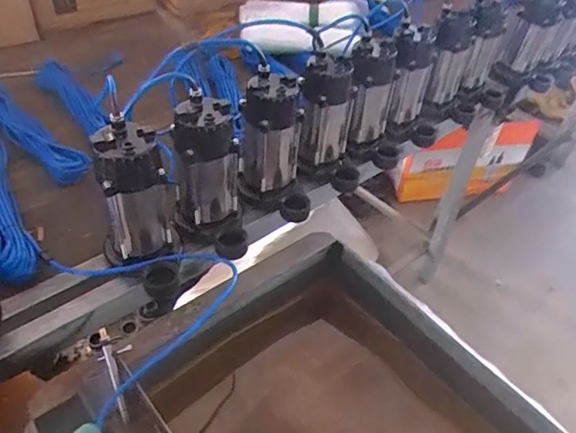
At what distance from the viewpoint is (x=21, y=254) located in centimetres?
78.4

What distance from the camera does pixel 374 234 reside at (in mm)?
2112

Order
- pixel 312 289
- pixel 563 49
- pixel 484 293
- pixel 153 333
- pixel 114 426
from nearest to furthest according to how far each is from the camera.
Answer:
pixel 114 426
pixel 153 333
pixel 312 289
pixel 563 49
pixel 484 293

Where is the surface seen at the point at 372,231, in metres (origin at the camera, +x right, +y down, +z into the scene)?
(0.357, 0.063, 2.110)

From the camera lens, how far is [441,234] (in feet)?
5.548

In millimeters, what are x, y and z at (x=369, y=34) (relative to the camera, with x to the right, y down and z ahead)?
(154, -343, 945)

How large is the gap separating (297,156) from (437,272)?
1.001 meters

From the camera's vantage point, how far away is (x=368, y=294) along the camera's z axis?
0.915 m

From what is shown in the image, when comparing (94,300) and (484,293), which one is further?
(484,293)

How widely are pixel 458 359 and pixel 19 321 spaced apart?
675 millimetres

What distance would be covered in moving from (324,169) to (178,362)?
460 millimetres

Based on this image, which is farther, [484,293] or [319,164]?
[484,293]

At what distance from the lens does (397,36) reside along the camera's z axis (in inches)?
38.40

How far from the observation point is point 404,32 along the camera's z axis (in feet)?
3.252

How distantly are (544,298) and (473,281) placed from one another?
0.856 ft

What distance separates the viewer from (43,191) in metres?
0.941

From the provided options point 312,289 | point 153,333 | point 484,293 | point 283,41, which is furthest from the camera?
point 484,293

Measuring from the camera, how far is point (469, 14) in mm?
1082

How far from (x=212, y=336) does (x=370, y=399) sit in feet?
0.938

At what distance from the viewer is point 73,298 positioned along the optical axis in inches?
29.69

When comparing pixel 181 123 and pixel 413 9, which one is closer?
pixel 181 123

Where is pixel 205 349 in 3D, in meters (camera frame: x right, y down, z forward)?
(-0.134, 0.216, 0.813)

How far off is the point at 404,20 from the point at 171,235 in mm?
638
